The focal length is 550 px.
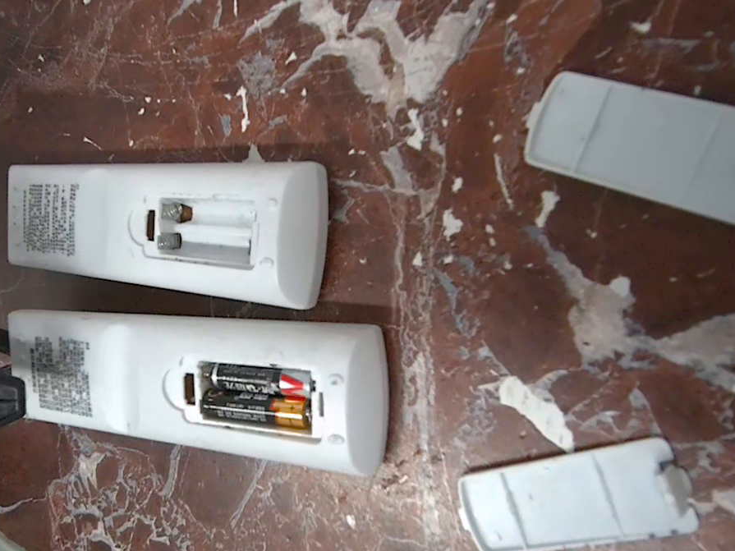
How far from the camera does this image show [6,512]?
0.978 ft

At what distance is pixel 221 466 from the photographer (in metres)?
0.233

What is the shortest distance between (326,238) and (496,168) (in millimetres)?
62

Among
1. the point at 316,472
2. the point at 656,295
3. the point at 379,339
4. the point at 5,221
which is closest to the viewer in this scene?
the point at 656,295

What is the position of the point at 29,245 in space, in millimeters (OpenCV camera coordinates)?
(-169, -14, 253)

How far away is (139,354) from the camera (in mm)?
222

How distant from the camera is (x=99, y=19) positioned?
0.831 ft

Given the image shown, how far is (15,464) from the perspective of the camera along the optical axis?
0.964 feet

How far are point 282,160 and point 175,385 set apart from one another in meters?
0.095

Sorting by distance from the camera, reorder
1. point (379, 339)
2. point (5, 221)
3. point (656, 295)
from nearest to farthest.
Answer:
point (656, 295) → point (379, 339) → point (5, 221)

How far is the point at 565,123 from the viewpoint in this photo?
17.8 centimetres

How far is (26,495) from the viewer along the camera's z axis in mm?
290

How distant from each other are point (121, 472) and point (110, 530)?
3.2cm

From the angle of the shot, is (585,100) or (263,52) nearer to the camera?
(585,100)

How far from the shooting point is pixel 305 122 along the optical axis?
212mm

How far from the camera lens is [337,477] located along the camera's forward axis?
211mm

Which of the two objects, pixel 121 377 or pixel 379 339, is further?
pixel 121 377

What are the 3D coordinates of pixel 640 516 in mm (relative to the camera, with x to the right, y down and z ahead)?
(75, 65, 172)

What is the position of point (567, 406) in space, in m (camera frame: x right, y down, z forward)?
(0.058, 0.038, 0.181)

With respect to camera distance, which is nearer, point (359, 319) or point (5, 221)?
point (359, 319)

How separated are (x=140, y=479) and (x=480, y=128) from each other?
210mm

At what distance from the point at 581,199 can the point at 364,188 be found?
68mm

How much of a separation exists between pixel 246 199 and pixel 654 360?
13.6 cm
